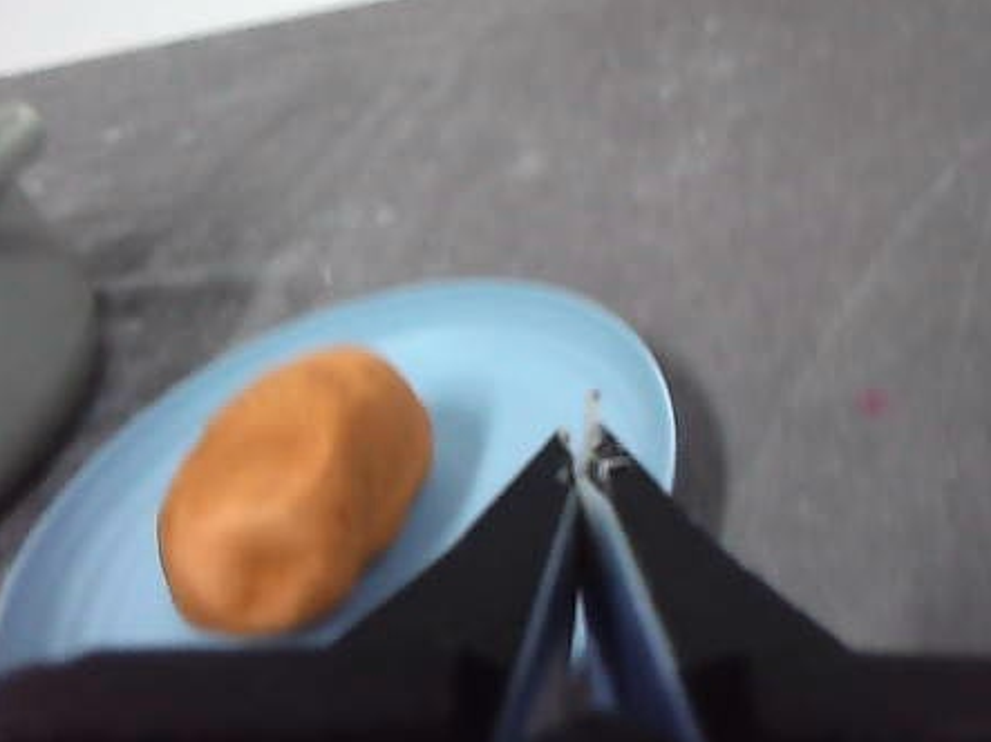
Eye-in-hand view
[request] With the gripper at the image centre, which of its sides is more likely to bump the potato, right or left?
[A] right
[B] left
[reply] [B] left
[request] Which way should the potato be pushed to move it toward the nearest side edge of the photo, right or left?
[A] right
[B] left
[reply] [B] left
